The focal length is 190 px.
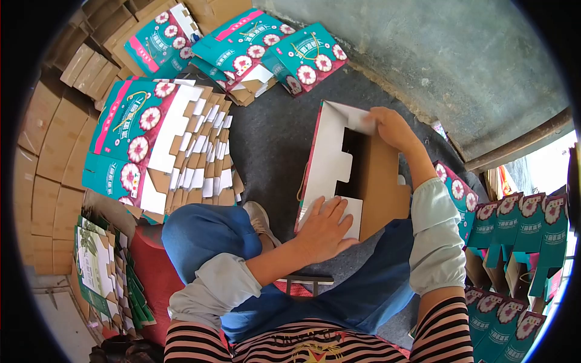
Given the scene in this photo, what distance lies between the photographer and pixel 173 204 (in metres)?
0.503

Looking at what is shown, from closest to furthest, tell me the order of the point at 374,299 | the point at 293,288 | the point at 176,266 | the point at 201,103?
the point at 176,266, the point at 374,299, the point at 201,103, the point at 293,288

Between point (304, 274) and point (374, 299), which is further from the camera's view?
point (304, 274)

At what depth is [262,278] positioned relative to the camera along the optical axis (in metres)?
0.275

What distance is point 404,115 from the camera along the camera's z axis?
0.804 m

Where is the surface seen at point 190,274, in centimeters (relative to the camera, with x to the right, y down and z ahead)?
(-18.8, 15.0, 26.4)

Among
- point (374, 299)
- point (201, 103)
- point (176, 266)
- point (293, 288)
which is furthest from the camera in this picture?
point (293, 288)

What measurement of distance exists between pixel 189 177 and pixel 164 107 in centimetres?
26.6

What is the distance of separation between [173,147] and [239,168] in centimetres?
30.3

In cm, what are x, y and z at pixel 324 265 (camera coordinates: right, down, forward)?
(10.5, 29.6, 68.1)

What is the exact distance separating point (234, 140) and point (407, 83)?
90.6cm

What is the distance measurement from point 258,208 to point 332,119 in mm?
424

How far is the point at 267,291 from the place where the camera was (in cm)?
37.0

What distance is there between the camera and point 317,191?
392 mm

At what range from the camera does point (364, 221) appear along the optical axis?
0.376 meters

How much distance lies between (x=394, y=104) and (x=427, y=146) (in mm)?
281

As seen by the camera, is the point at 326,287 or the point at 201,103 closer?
the point at 201,103

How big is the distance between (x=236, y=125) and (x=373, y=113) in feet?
2.047

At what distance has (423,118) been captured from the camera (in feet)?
2.540

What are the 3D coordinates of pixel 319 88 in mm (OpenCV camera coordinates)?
(108, -501, 820)

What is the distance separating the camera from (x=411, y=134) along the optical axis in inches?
10.84

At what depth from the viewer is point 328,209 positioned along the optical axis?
356 millimetres
